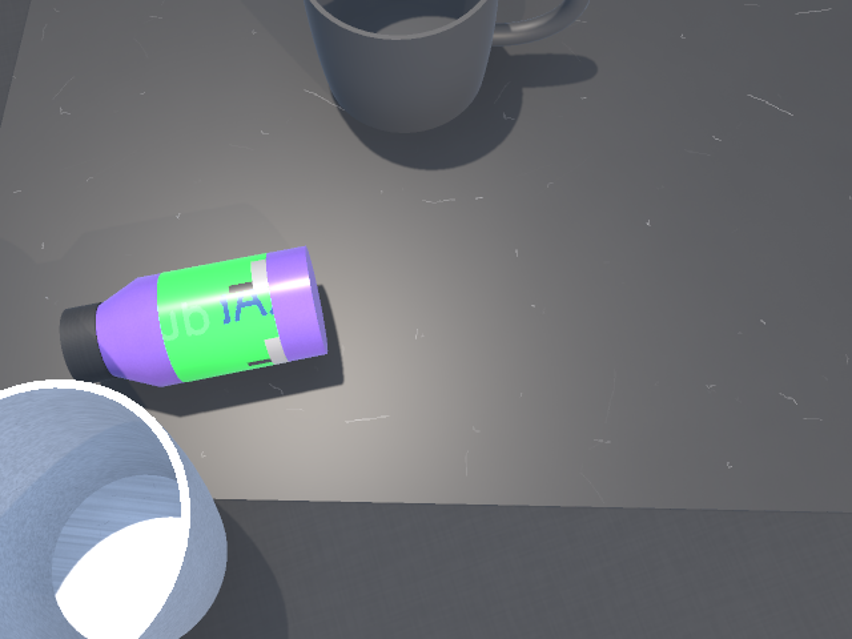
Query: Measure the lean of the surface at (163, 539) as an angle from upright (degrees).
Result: 90
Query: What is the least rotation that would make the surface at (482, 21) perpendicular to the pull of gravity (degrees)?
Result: 89
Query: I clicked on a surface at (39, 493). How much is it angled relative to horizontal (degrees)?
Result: 82
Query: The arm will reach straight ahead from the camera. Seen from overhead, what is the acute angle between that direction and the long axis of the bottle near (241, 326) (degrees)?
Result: 80
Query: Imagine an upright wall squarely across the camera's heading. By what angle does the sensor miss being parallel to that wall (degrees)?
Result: 69
